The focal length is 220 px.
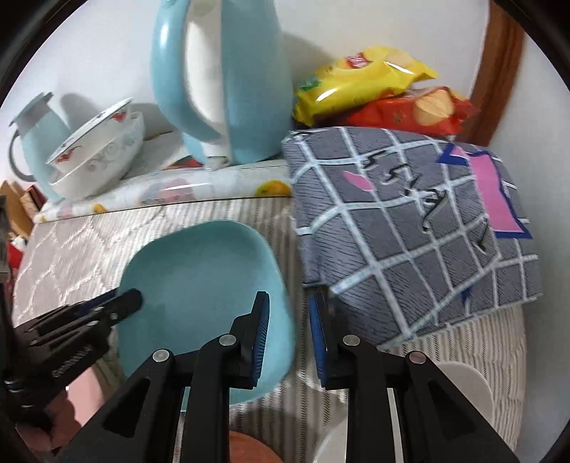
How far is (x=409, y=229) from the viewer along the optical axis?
0.486 feet

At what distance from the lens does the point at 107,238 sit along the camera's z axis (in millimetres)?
208

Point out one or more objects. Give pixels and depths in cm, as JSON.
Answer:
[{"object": "grey checked cloth", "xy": [410, 228], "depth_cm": 14.9}, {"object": "yellow snack bag", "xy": [360, 82], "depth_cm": 18.9}]

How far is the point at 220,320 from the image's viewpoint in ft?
0.509

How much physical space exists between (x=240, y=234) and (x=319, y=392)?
134mm

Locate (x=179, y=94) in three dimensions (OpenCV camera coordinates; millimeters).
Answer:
(-77, -103, 113)

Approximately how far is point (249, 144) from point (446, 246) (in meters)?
0.212

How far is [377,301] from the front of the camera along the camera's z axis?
0.109 metres

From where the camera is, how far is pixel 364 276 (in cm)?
11.5

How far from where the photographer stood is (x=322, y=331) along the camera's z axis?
0.264ft

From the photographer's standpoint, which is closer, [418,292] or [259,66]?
[418,292]

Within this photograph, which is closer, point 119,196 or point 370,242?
point 370,242

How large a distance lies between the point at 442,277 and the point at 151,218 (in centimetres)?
29.5

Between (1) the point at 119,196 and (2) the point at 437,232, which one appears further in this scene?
(1) the point at 119,196

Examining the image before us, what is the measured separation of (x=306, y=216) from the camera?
150 millimetres

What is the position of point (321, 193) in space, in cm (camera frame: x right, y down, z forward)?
(2.1, -3.2, 14.1)

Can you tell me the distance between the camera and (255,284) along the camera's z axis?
0.158 meters

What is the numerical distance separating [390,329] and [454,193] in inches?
5.44
